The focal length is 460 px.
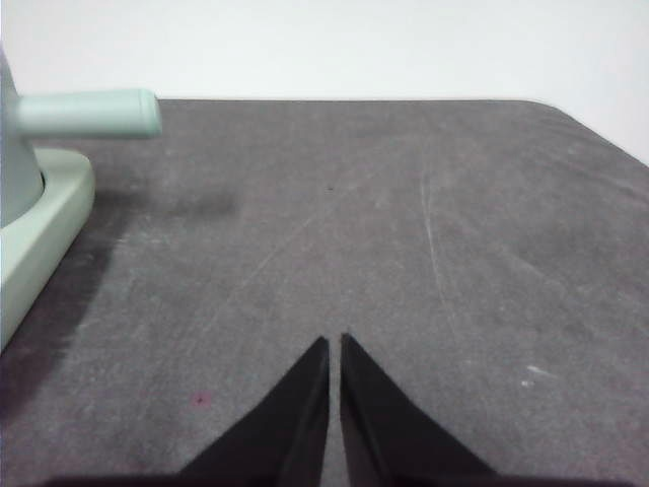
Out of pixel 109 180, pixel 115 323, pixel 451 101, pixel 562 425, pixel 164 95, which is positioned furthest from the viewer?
pixel 451 101

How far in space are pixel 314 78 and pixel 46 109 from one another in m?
0.448

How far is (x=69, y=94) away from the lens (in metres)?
0.284

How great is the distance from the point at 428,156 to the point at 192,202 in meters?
0.271

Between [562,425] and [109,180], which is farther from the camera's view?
[109,180]

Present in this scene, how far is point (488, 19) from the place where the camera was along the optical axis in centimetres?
64.2

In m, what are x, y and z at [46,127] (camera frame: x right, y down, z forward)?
(-0.173, -0.069, 0.277)

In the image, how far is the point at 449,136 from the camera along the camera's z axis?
58.9 centimetres

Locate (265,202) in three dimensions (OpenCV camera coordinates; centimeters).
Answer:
(-6.3, -3.7, 42.5)

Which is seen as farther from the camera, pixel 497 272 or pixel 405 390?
pixel 497 272

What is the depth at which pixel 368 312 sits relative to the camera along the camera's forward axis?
30.6 centimetres

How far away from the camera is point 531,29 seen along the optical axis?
65.3 centimetres

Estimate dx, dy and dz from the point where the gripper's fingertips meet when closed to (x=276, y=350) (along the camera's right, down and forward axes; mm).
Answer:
(-35, 36, 152)

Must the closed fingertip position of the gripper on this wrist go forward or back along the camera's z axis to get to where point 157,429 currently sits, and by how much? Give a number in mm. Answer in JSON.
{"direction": "forward", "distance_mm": 106}

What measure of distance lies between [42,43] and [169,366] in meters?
0.576

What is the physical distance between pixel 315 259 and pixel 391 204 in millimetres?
114

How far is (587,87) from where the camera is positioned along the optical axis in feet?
2.306

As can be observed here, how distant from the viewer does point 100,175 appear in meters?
0.458

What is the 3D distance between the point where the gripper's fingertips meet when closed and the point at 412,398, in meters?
0.146

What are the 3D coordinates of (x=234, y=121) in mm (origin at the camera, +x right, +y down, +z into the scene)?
(-130, -160, 606)

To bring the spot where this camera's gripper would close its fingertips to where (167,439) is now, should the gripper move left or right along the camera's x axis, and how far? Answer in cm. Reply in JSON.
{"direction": "left", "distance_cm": 8.2}

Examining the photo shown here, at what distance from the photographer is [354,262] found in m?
0.352

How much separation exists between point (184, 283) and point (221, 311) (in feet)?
0.138

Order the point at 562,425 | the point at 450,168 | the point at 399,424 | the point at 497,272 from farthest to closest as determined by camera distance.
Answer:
the point at 450,168
the point at 497,272
the point at 562,425
the point at 399,424

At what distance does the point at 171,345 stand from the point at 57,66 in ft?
1.810

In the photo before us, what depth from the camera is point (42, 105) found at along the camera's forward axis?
0.906 feet
